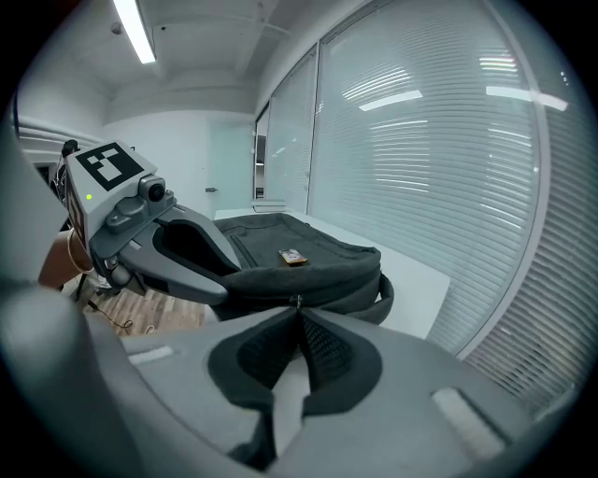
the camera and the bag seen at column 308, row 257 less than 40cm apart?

Yes.

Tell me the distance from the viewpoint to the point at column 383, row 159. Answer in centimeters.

About 49cm.

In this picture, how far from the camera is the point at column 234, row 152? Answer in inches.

About 85in.

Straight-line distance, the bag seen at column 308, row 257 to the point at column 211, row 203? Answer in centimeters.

About 266cm.

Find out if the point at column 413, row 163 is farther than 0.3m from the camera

Yes.

